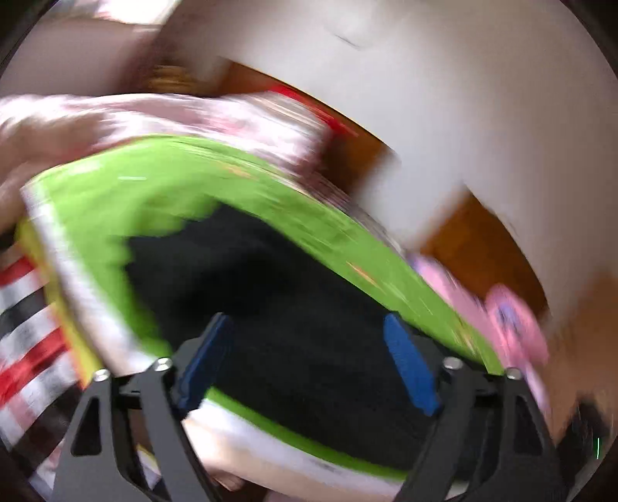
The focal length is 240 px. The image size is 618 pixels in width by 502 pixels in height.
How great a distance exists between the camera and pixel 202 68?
1.40 meters

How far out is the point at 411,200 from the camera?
160.6 cm

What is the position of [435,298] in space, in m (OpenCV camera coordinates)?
(0.370, 0.126, 0.609)

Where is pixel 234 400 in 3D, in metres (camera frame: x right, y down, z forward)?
(-0.053, 0.107, 0.146)

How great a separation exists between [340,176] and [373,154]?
28.7 centimetres

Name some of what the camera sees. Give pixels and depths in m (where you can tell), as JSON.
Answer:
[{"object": "bright green cover", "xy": [162, 182], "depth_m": 0.267}, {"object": "black pants", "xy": [278, 309], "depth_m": 0.236}, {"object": "pink soft toy", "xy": [510, 321]}]

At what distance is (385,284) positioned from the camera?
1.495 feet

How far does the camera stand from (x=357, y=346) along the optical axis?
25.8 centimetres

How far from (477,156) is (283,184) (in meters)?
1.67

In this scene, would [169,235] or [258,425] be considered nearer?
[258,425]

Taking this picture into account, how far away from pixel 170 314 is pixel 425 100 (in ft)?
6.04

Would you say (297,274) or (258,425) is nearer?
(258,425)

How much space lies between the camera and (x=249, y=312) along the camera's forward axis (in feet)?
0.70

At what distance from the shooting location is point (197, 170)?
32.3cm

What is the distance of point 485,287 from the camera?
1.53 meters

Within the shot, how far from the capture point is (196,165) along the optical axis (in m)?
0.33

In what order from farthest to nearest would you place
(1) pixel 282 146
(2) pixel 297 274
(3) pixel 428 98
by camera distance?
(3) pixel 428 98
(1) pixel 282 146
(2) pixel 297 274

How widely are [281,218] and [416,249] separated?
1591 mm
